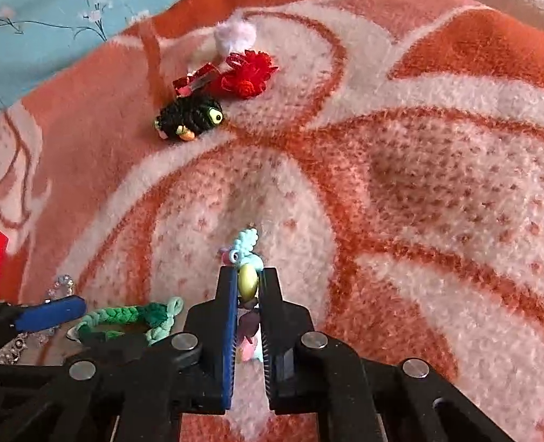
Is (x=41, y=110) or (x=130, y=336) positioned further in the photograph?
(x=41, y=110)

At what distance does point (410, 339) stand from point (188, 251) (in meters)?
0.156

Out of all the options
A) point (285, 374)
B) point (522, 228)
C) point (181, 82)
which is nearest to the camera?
point (285, 374)

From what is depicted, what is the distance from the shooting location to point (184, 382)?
0.069 m

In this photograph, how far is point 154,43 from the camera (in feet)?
1.430

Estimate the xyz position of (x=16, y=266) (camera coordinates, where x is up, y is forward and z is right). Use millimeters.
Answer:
(-71, 348, -339)

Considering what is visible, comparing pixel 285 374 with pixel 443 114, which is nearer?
pixel 285 374

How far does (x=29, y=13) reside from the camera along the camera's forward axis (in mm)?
380

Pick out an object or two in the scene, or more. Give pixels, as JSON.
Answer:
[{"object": "green bracelet", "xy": [130, 314]}]

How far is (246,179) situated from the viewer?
242mm

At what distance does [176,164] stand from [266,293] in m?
0.209

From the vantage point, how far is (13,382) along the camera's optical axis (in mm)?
106

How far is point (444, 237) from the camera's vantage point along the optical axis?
0.158m

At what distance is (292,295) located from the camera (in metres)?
0.171

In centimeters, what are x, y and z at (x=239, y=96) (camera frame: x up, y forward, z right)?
(11.7, 29.6, -2.9)

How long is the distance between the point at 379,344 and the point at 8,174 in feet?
2.001

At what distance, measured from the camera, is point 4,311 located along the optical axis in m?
0.173

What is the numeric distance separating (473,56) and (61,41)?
2.014 feet
